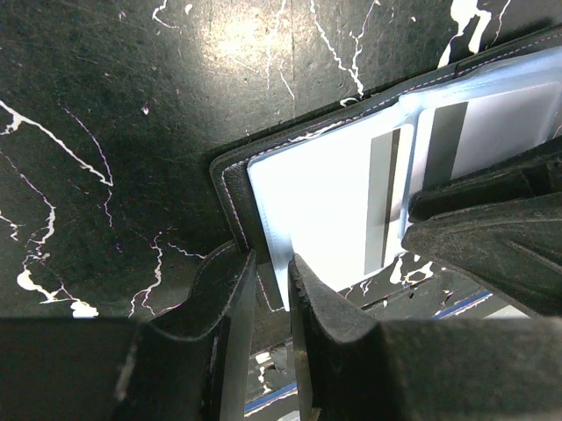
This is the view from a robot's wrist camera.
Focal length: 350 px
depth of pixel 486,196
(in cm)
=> 14.5
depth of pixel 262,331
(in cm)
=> 19.7
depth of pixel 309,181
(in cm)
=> 12.8
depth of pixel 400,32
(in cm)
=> 11.5
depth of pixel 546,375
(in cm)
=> 3.0
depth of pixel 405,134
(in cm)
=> 12.9
